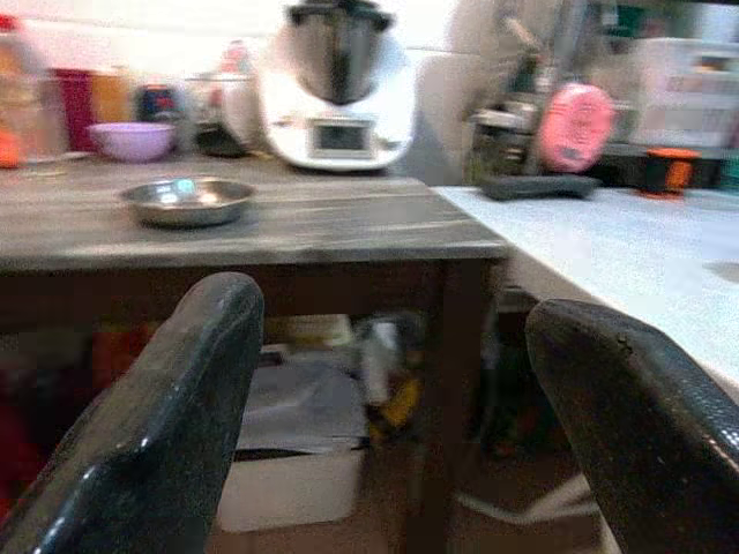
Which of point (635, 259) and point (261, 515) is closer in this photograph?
point (635, 259)

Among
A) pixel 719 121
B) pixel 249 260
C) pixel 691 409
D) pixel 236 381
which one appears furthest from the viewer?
pixel 719 121

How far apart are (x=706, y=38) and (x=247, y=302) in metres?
1.26

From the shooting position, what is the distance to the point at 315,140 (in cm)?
85.6

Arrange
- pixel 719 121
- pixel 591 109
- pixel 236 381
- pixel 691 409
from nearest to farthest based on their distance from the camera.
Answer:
pixel 691 409 → pixel 236 381 → pixel 591 109 → pixel 719 121

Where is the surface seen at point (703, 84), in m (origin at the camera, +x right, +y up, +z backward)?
(0.641, 0.367, -0.896)

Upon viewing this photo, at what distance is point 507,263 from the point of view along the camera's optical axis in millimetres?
553

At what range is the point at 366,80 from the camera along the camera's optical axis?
89.5 cm

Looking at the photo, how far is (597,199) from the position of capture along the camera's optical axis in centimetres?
82.3

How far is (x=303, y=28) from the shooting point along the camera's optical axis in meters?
0.89

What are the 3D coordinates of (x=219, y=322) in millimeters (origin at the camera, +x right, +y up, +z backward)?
(-26, -8, -78)

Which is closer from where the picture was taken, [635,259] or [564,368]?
[564,368]

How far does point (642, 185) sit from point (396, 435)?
76.8 centimetres

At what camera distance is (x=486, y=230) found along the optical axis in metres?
0.59

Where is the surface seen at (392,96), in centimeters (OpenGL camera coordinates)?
(3.7, 34.8, -90.9)

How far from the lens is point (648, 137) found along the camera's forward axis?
923 mm

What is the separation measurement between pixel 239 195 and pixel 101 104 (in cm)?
54.2

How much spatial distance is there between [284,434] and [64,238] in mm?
552

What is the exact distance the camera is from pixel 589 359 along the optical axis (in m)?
0.08

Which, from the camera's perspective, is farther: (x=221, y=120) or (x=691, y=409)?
(x=221, y=120)

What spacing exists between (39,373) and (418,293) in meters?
0.94

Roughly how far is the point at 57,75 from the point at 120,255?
0.69 metres

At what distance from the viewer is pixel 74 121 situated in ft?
3.06
